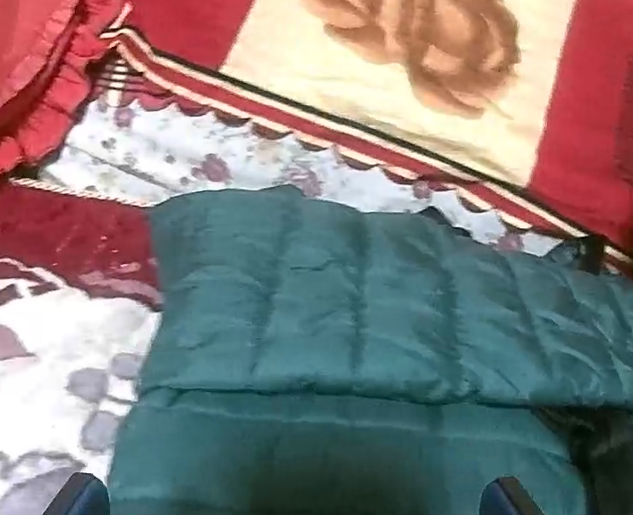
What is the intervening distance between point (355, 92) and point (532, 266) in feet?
0.659

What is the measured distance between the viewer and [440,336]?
251mm

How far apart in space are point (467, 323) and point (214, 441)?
14.0 centimetres

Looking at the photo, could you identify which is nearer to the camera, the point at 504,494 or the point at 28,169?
the point at 504,494

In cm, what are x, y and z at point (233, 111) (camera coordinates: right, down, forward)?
(-6.7, -12.3, 42.5)

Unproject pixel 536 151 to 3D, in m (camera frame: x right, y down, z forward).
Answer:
(0.188, -0.097, 0.422)

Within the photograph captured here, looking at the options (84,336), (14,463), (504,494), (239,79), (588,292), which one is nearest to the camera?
(504,494)

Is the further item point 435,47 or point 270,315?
point 435,47

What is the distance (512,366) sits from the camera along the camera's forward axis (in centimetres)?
24.1

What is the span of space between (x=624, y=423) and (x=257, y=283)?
0.208 meters

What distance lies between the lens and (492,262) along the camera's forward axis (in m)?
0.322

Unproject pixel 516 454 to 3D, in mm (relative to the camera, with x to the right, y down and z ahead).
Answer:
(91, 85, 212)

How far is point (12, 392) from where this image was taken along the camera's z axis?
0.790ft

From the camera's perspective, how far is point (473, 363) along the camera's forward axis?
0.789ft

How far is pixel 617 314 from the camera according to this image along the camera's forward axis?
1.035 feet

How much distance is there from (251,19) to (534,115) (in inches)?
10.00

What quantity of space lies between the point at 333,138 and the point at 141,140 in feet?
0.537

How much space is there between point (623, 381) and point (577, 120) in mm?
269

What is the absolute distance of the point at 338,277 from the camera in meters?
0.276

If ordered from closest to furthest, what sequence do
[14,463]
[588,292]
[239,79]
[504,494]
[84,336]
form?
[504,494] < [14,463] < [84,336] < [588,292] < [239,79]

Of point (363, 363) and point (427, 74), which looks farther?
point (427, 74)

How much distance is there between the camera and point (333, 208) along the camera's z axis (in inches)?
13.13

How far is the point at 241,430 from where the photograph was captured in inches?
8.08
